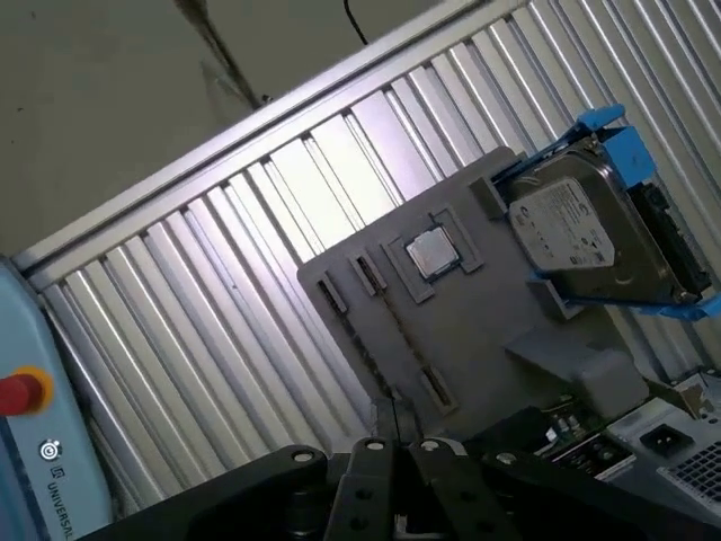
How far is point (518,278) from where the picture was taken? Give it in cm. -> 36.6 cm
If I drew a straight line from point (105,171) to point (114,329), how long would it be? Give it in cm. -> 90.8 cm
Can you tell how far point (450,203) is from the camera? Give it in cm. -> 36.4 cm
If I'm looking through this camera, how far away is point (643,96)? Give it in cm. -> 37.4 cm
Point (350,326) vs point (105,171): is the first one nearer the camera? -> yes
From where the camera is, is point (114,329) the more distant one compared to point (622,187)? -> yes
